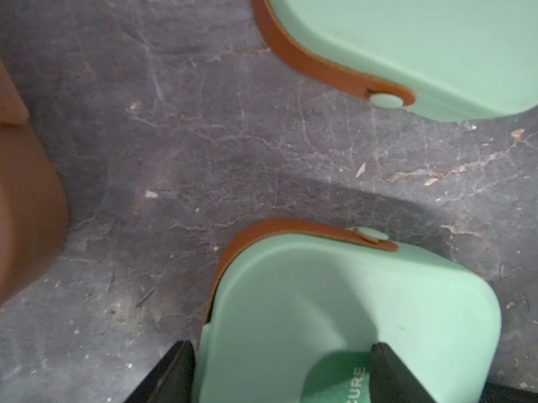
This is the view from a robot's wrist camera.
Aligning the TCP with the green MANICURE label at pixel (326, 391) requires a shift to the right.
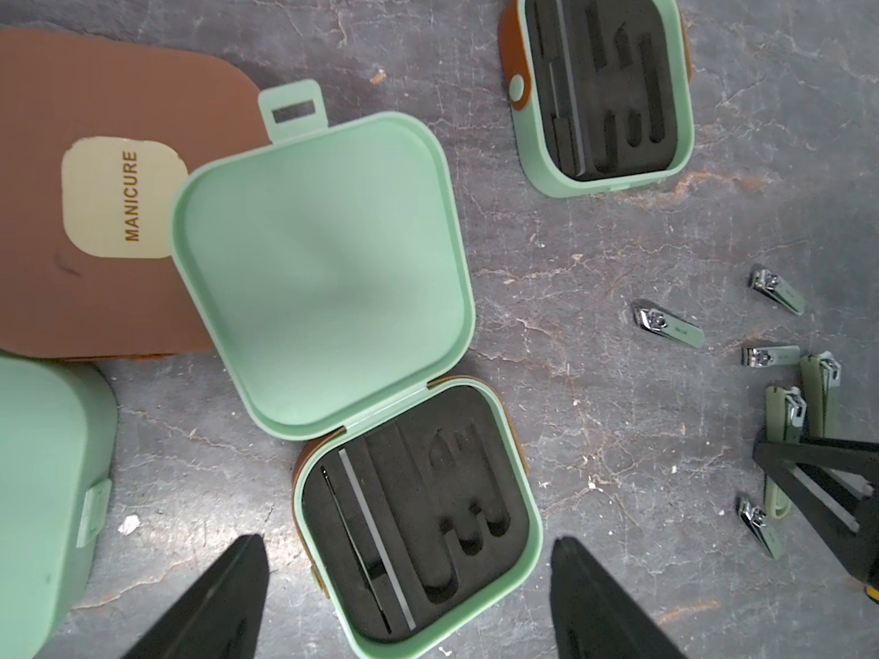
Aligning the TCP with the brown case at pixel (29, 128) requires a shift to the left.
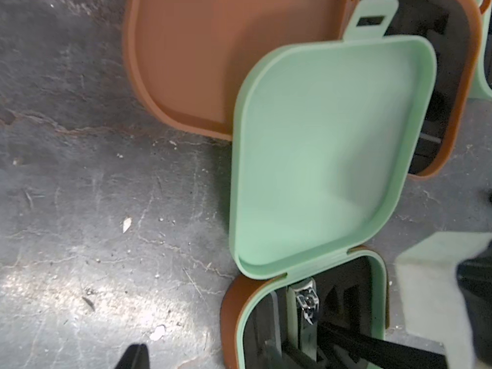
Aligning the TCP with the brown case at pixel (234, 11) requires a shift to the right.
